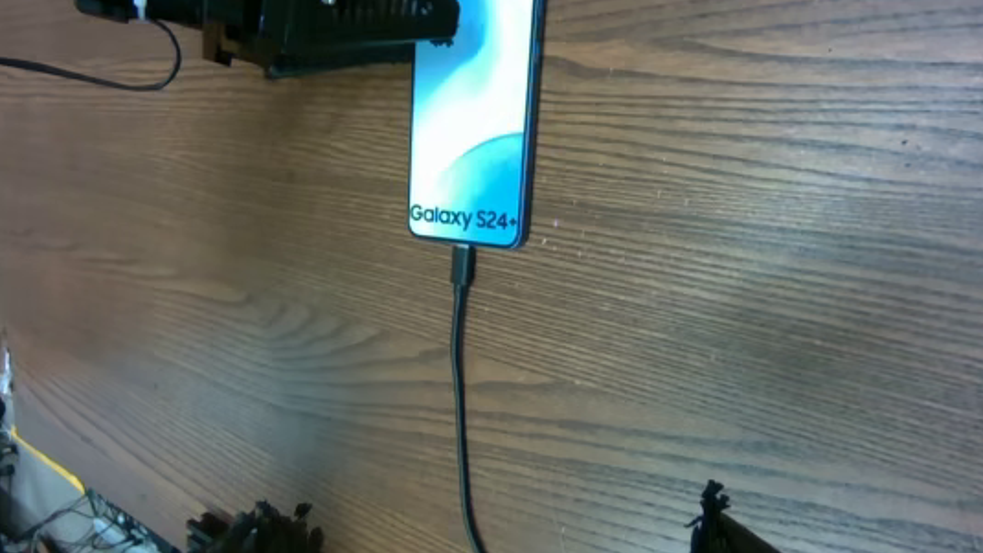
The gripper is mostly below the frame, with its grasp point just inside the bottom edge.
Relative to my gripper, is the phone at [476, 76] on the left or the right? left
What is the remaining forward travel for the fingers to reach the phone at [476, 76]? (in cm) 25.1 centimetres or so.
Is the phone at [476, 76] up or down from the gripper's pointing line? Move the gripper up.
